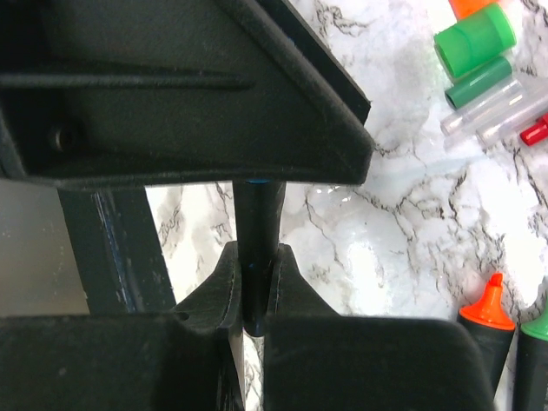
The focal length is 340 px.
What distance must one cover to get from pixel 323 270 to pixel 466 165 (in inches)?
4.36

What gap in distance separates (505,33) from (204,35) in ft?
0.557

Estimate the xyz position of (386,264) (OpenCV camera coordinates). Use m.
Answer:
(0.072, 0.038, 0.217)

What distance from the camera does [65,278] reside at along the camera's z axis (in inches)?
14.64

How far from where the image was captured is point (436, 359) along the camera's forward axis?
31 millimetres

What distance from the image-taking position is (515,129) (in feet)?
0.568

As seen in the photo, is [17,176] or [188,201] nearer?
[17,176]

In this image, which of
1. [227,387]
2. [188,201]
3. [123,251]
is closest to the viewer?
[227,387]

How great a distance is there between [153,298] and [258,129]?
0.926ft

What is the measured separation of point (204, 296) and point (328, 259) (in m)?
0.155

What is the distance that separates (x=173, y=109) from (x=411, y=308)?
19.4cm

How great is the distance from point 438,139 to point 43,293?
0.438 m

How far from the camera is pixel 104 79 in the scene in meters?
0.071

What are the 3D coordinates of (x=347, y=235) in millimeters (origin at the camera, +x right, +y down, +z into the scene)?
(49, 20, 226)

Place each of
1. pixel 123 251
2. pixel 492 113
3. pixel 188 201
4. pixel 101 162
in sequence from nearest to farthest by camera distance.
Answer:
pixel 101 162, pixel 492 113, pixel 188 201, pixel 123 251

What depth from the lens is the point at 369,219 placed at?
21.9 centimetres

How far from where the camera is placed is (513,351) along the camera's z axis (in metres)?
0.188

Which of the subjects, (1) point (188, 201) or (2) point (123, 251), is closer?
(1) point (188, 201)

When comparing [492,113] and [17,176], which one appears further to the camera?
[492,113]

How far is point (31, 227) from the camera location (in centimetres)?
39.3

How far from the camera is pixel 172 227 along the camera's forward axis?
0.296 meters

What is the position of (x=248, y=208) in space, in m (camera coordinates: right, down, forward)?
(-0.007, 0.001, 0.098)

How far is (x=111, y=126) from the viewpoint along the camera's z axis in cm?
8.0
